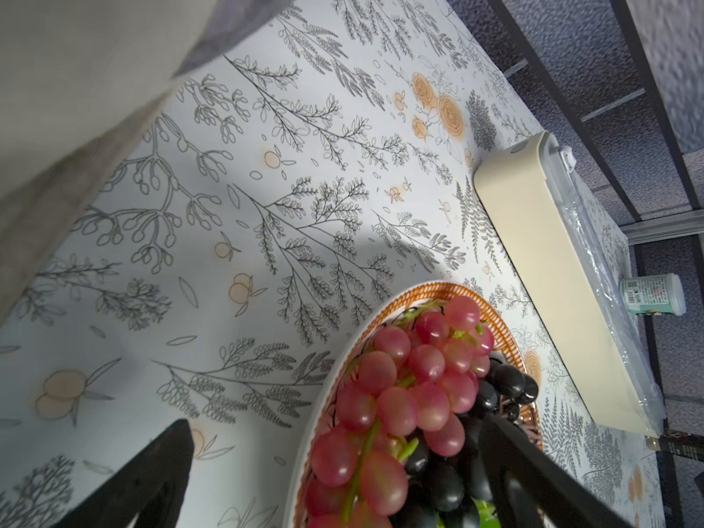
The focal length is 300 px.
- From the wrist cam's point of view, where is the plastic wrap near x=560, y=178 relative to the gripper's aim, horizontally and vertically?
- right: 19.0 cm, up: 3.4 cm
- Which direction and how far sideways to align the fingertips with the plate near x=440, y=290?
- right: 6.1 cm
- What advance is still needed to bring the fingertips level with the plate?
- ~8.4 cm
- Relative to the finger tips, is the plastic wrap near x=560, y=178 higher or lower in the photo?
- higher
